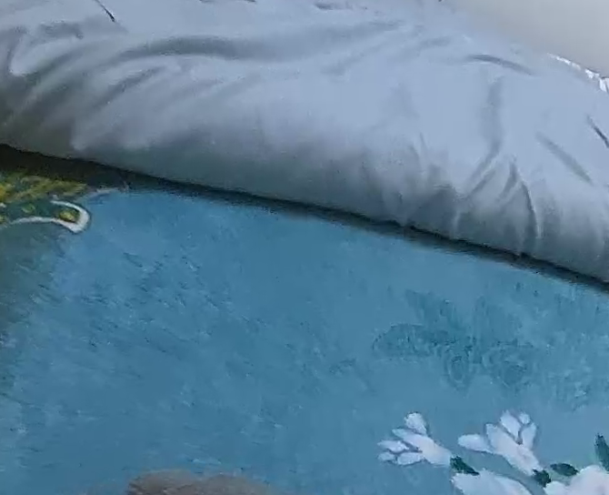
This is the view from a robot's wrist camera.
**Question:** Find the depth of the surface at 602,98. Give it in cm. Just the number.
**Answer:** 64.1

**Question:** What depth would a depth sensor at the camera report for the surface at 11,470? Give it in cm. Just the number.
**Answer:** 17.5

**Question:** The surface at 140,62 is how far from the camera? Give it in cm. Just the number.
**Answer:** 34.3

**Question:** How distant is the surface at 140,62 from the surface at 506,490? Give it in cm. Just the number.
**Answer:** 32.5

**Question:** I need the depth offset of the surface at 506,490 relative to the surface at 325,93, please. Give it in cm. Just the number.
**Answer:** -16.3

